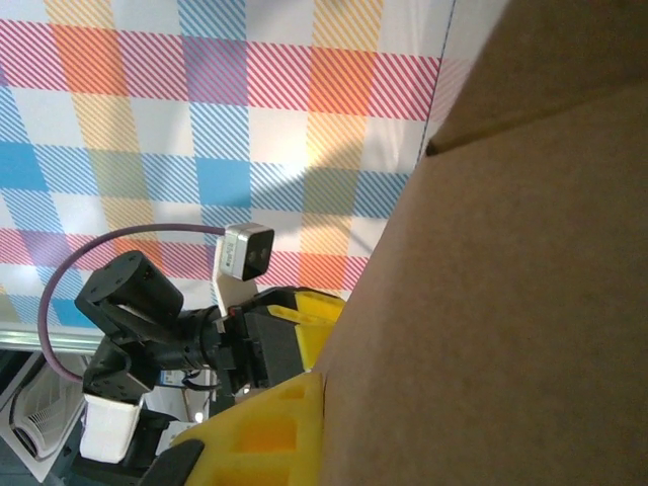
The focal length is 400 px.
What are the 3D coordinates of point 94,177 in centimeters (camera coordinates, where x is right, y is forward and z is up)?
(-37.4, 65.7, 11.1)

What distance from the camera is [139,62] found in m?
0.548

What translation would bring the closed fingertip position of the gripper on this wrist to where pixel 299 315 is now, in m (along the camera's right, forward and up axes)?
(-0.017, 0.207, -0.018)

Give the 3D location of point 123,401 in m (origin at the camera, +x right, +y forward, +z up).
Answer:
(-0.196, 0.394, -0.157)

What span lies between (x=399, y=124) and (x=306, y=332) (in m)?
0.409

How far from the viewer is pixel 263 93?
1.864 feet

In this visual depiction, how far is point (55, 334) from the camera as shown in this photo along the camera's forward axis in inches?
35.10

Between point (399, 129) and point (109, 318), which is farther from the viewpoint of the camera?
point (399, 129)

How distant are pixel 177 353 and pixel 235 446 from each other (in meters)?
0.315

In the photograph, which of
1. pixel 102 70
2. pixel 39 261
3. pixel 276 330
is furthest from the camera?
pixel 39 261

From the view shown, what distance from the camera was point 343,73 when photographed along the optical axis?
21.59 inches

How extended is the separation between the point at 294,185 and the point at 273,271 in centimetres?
19.1

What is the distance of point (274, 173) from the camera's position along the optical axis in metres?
0.642

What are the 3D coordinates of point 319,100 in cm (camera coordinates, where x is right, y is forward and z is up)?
(0.0, 57.1, 20.7)

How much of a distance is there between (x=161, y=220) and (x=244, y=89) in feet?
0.931

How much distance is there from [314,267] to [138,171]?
348 millimetres

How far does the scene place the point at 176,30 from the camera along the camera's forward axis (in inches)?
20.61

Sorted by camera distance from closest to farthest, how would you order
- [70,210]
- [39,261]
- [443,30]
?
[443,30], [70,210], [39,261]

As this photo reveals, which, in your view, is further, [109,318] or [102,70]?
[102,70]

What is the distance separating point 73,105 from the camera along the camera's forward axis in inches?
23.10

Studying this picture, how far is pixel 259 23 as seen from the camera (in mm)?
515

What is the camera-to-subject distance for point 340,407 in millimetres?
65

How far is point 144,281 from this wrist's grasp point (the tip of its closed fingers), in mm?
275

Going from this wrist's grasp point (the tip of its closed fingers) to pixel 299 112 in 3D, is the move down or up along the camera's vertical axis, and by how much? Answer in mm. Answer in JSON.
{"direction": "up", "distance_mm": 228}

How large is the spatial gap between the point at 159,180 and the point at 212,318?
0.392 metres

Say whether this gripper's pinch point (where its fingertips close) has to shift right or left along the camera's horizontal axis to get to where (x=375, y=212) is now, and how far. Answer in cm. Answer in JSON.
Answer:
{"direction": "right", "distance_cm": 9.3}

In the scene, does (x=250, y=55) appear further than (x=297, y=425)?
Yes
